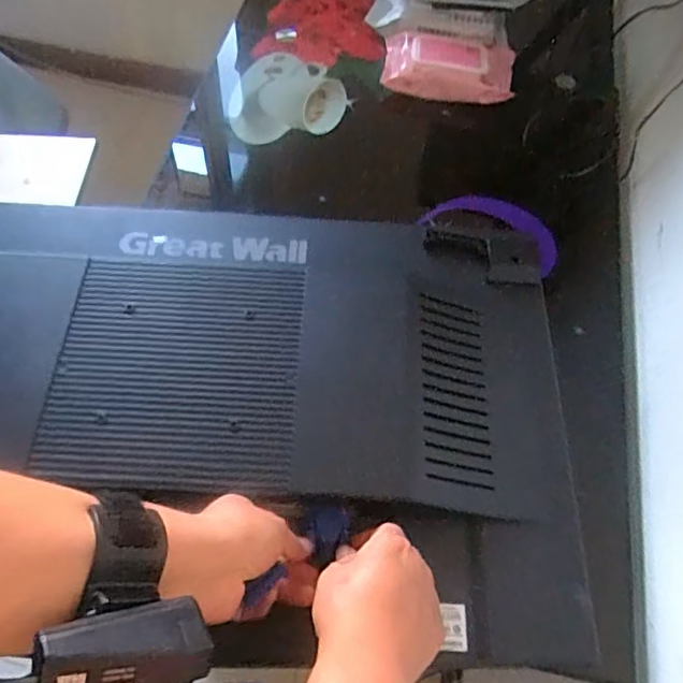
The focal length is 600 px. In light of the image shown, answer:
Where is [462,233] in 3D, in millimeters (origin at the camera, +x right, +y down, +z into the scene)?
(120, -108, 602)

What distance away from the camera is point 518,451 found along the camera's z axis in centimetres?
48.7

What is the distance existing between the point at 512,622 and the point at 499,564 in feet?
0.13

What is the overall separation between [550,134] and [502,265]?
0.28 m

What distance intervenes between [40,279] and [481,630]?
1.486ft

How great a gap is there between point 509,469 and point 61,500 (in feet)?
1.07

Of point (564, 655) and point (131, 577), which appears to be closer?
point (131, 577)

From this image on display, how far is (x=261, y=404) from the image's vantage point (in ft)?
1.58

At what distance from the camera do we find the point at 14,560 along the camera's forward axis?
0.835 ft

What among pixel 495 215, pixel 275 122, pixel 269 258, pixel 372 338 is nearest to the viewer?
pixel 372 338

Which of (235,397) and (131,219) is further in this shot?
(131,219)

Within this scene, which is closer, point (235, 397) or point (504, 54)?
point (235, 397)

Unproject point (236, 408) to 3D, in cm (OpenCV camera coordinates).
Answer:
(-8.3, 5.3, 47.8)

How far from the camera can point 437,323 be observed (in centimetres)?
52.8

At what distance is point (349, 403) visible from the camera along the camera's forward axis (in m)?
0.48

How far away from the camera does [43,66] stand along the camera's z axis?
1.75 metres

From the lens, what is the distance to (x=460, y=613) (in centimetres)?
44.0

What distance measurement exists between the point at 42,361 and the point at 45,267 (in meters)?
0.09

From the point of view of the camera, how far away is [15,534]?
0.26 metres

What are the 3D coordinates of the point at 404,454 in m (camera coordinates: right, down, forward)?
(0.047, 0.085, 0.455)

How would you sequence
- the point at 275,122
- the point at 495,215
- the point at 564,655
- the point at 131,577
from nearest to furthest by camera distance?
the point at 131,577
the point at 564,655
the point at 495,215
the point at 275,122

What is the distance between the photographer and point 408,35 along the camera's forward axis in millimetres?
776

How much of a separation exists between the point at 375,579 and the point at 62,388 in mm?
293
